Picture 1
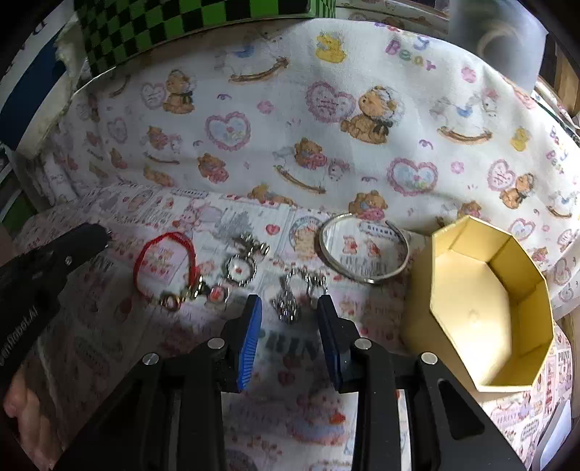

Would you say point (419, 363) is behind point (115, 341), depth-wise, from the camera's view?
no
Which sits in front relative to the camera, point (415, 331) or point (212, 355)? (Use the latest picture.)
point (212, 355)
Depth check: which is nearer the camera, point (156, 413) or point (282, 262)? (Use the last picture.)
point (156, 413)
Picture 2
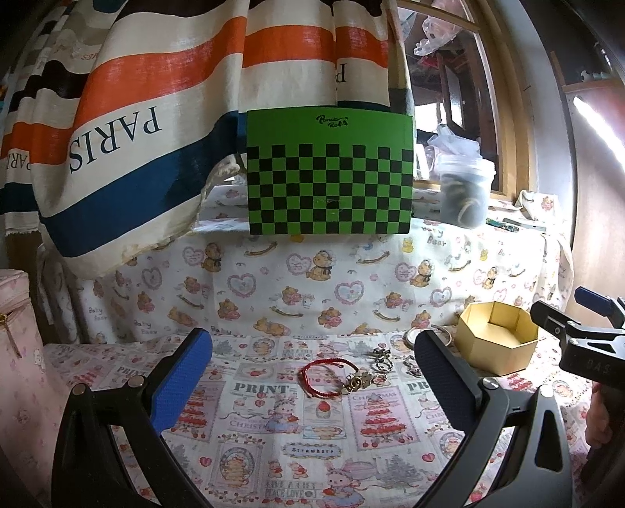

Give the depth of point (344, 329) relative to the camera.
~30.8 cm
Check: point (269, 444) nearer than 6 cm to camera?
no
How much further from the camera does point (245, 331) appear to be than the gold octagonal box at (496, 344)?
~11.0 cm
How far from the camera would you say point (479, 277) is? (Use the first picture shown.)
~13.0 cm
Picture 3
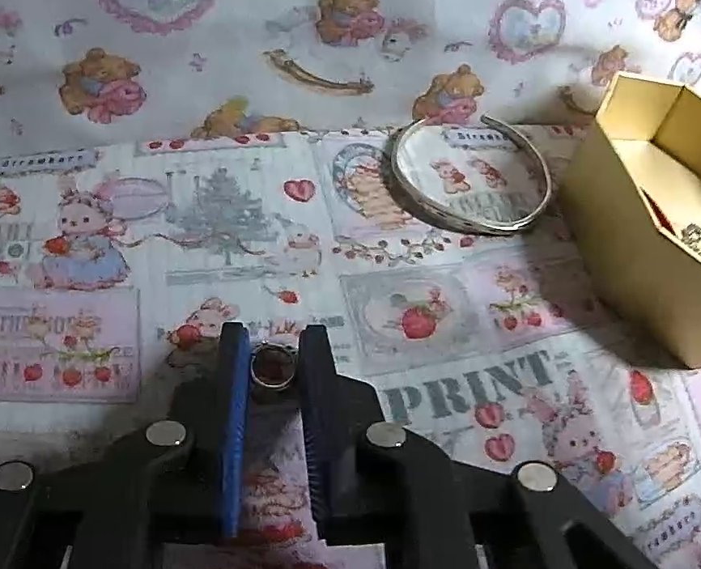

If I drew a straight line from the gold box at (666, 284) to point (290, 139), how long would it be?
~14.2 cm
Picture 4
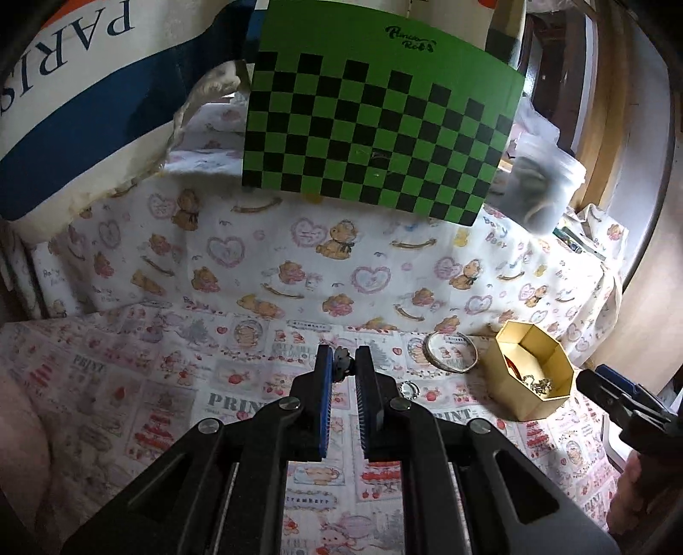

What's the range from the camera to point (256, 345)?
~22.5 cm
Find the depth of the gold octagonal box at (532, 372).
~25.0 cm
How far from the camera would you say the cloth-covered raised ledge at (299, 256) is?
~21.6 cm
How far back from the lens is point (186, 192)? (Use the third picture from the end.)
~25.1 cm
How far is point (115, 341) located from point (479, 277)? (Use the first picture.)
~27.2 cm
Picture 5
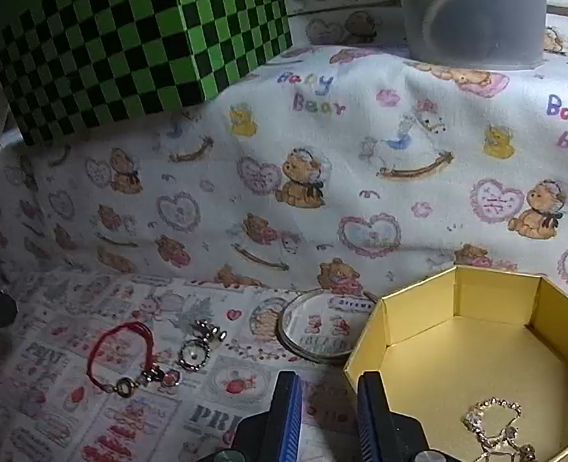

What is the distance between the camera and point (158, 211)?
~27.8 cm
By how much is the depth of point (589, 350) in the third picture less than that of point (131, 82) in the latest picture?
4.6 cm
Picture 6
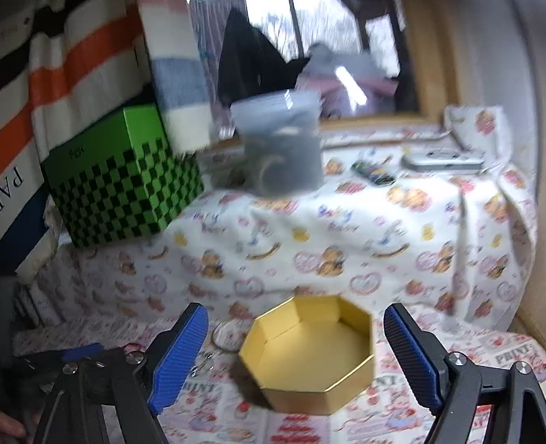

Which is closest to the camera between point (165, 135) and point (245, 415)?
point (245, 415)
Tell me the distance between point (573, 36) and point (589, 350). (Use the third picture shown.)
~12.2 cm
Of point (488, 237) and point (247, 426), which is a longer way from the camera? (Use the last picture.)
point (488, 237)
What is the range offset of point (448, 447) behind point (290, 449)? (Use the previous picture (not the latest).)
~7.1 cm
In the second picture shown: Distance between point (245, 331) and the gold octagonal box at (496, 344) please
~31.0 cm
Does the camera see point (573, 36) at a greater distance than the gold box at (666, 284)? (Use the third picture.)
yes
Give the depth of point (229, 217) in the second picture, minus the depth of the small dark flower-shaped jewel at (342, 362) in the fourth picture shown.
23.9 cm
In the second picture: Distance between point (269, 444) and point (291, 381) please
~7.7 cm
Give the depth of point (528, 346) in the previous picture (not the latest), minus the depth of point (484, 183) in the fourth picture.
2.7 cm
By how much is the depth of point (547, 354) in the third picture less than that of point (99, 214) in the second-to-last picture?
15.6 cm
